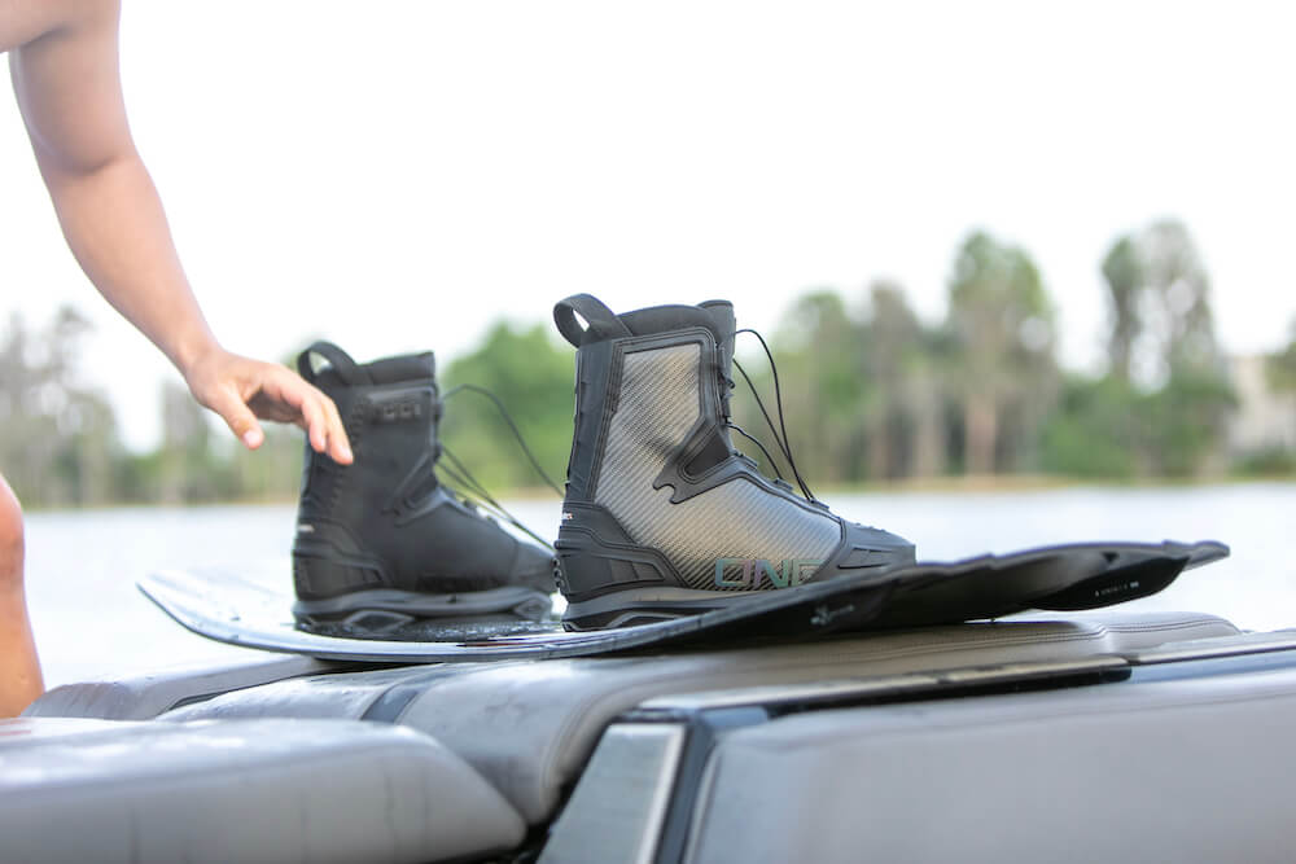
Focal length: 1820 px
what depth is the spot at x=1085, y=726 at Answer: 112.7 centimeters or so.
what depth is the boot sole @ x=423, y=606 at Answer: 195.8 centimeters or so.
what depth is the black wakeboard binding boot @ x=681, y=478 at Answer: 152.7 centimeters or so.
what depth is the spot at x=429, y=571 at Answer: 199.8 centimeters or so.
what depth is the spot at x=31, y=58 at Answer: 141.3 centimeters or so.
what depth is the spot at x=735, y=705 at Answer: 110.4 centimeters or so.
